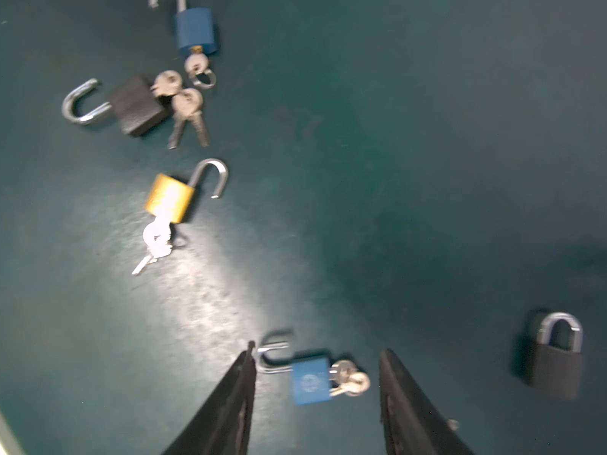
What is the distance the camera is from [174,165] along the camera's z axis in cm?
18.4

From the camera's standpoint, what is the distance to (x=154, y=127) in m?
0.185

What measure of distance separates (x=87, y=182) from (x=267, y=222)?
0.128 meters

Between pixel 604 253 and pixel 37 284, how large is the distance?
1.302ft

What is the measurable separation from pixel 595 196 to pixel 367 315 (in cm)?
18.6

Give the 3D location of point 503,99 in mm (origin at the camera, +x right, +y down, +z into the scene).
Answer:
(148, -89, 178)

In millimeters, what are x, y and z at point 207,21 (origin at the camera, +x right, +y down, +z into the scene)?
(-66, -133, 175)

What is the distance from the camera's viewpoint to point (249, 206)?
0.181 metres

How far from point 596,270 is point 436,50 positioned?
7.45 inches

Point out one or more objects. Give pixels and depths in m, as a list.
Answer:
- green mat (452, 157): 0.178 m
- small blue padlock (310, 380): 0.166 m
- small black padlock (557, 362): 0.161 m
- key (342, 372): 0.173 m

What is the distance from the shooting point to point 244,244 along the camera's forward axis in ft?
0.593

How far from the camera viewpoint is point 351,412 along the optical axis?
0.175 meters

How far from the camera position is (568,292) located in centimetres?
17.3

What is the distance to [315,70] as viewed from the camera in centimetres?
18.3

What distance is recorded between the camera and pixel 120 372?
0.181m
